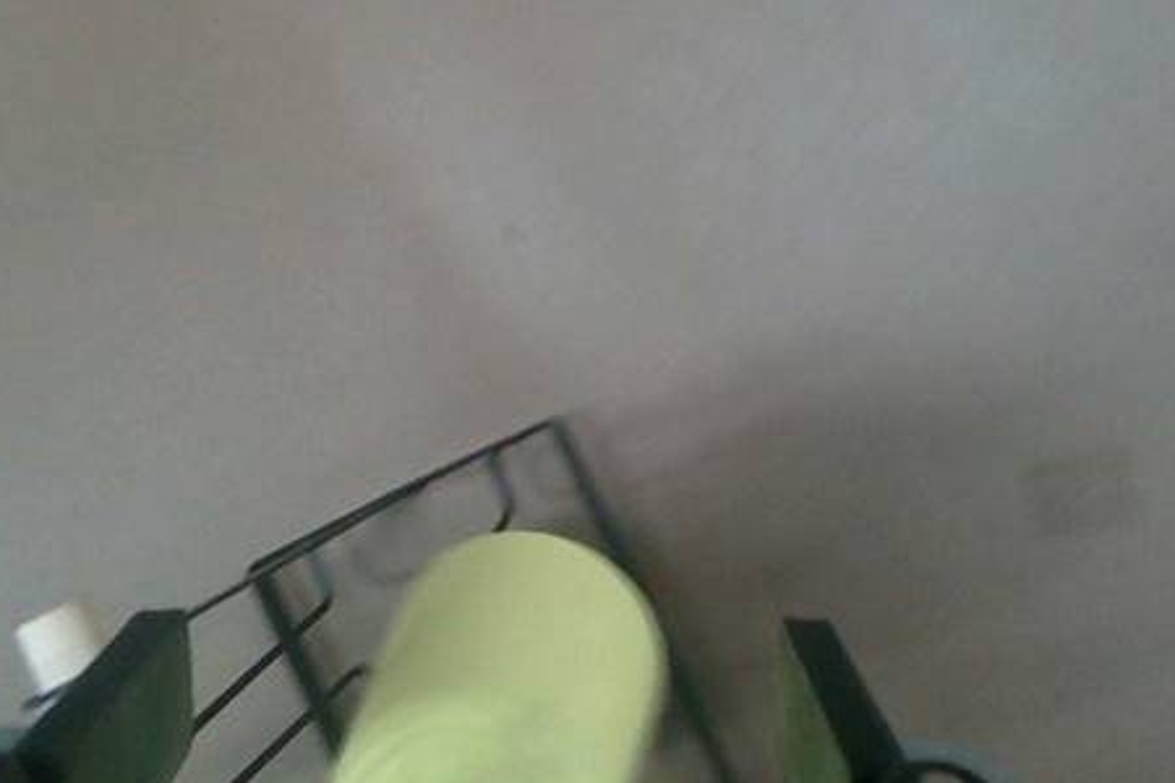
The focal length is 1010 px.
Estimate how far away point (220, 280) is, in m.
0.38
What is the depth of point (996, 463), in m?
0.31
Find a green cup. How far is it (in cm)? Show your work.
Location: (497, 737)
Edges: (370, 688), (634, 778)
Size in the image = sqrt((634 - 370)^2 + (778 - 688)^2) = 279 px
Actual size: about 5.6 cm
Distance from the camera = focal length * actual size / size in the image = 1010 * 5.6 / 279 = 20.3 cm
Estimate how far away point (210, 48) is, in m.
0.38
